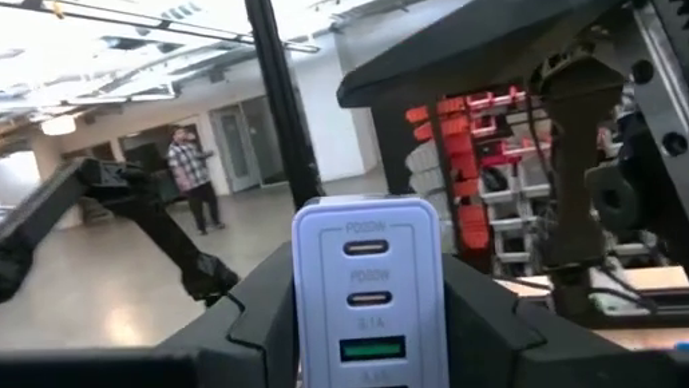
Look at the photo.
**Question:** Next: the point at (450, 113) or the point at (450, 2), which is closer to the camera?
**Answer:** point at (450, 113)

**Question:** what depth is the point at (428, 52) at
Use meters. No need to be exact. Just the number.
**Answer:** 0.1

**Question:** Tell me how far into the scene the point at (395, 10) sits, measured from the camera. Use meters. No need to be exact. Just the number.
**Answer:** 5.1

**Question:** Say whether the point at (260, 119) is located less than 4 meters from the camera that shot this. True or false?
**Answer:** false

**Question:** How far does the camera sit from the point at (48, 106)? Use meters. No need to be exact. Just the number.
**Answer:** 4.7

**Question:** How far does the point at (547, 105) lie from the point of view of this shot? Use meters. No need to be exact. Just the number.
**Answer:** 0.4

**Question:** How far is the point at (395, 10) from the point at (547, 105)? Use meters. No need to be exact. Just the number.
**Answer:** 5.1

